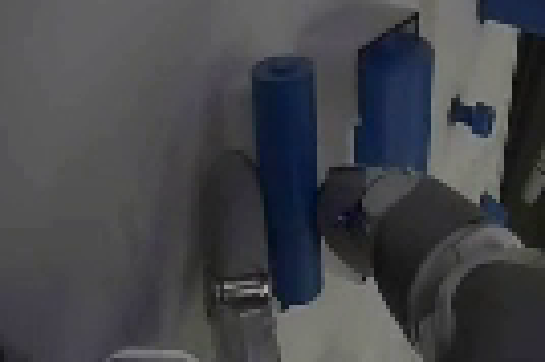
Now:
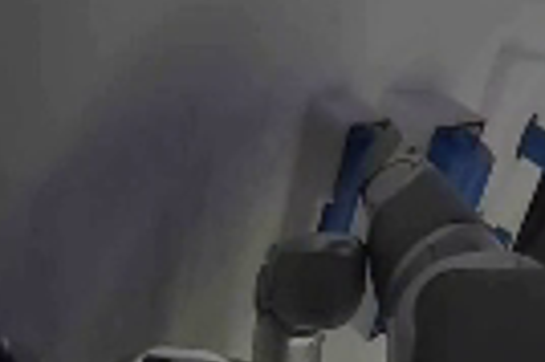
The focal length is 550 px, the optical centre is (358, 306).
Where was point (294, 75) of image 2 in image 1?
[192, 68]
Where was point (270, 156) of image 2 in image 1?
[195, 158]
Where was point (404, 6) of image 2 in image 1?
out of view
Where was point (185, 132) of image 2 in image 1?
[93, 184]
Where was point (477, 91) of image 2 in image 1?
out of view
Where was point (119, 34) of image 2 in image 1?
out of view
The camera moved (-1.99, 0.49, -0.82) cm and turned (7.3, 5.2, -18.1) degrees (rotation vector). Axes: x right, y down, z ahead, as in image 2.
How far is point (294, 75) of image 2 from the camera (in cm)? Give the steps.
Match in image 1: (192, 68)
Lens distortion: too large to triangulate
Depth ≈ 12.7 cm
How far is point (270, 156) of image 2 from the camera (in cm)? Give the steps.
Match in image 1: (195, 158)
Lens distortion: too large to triangulate
Depth ≈ 13.4 cm
